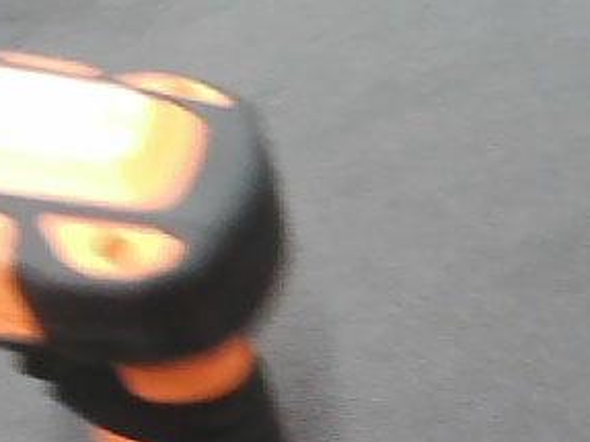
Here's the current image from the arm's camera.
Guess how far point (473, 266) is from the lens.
38.0cm.
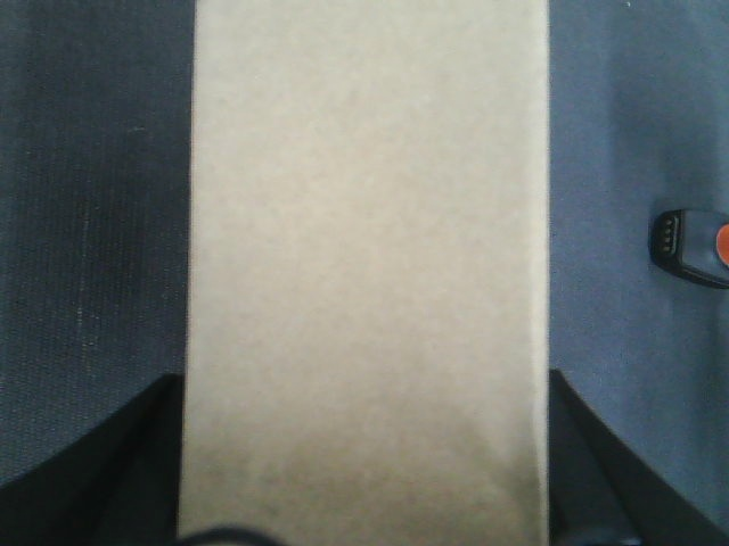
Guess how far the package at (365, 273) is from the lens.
8.5cm.
